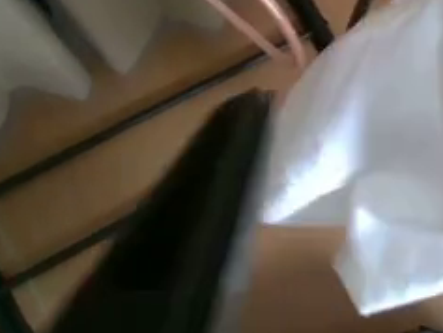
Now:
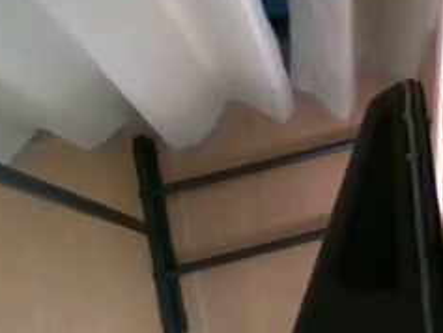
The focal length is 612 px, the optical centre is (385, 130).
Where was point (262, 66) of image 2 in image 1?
[35, 46]
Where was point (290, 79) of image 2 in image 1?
[73, 52]
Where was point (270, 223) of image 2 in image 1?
[98, 207]
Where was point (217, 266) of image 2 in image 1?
[52, 268]
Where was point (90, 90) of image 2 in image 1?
out of view
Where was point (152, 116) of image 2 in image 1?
out of view
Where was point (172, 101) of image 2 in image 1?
out of view
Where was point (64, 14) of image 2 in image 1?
out of view
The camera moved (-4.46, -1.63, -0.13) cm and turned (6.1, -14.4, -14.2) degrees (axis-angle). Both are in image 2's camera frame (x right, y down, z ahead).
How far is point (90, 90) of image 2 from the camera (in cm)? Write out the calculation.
Same point in image 1: out of view, so can't triangulate
Estimated depth ≈ 102.8 cm
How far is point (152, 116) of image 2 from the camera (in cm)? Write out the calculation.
Same point in image 1: out of view, so can't triangulate
Estimated depth ≈ 104.5 cm
